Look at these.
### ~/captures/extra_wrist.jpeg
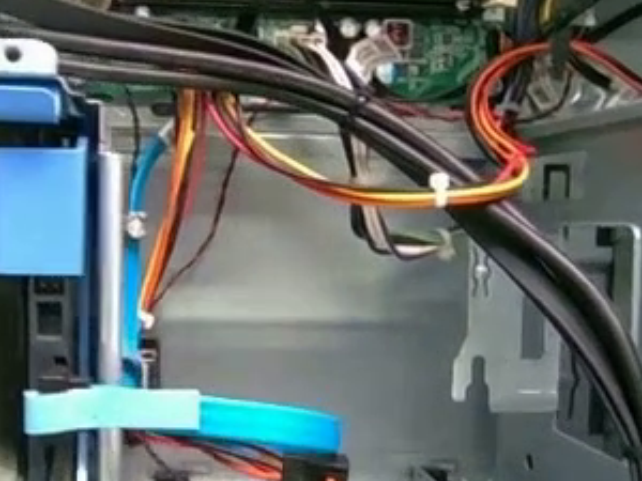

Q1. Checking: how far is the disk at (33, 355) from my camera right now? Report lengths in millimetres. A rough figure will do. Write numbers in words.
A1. one hundred seventy-one millimetres

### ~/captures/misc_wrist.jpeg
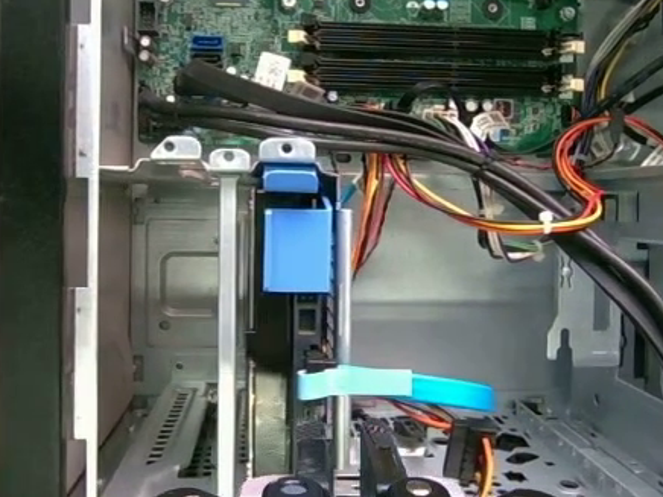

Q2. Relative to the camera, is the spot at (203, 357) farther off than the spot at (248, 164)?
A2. yes

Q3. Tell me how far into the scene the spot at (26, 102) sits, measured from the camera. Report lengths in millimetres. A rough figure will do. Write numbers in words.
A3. one hundred sixty-one millimetres

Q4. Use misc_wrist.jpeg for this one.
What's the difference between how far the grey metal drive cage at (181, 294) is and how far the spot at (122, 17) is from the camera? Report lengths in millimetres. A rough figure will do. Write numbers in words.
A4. fifty millimetres

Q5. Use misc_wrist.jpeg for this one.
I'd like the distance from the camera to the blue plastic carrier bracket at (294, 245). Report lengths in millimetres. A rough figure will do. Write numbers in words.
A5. one hundred eighty-eight millimetres

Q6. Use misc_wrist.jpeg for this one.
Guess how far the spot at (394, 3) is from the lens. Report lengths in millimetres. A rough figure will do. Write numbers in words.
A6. three hundred twenty-five millimetres

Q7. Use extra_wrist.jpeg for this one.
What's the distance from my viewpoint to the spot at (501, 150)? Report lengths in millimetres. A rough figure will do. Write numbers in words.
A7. two hundred eighty-six millimetres

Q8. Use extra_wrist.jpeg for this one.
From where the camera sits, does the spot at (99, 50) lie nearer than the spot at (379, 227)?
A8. yes

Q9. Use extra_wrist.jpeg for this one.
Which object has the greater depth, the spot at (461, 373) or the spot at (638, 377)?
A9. the spot at (461, 373)

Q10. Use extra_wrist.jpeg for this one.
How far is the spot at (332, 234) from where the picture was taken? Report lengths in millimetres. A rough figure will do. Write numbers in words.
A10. three hundred forty-five millimetres

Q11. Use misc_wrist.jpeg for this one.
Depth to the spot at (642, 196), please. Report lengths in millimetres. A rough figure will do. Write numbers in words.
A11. two hundred eighty-seven millimetres

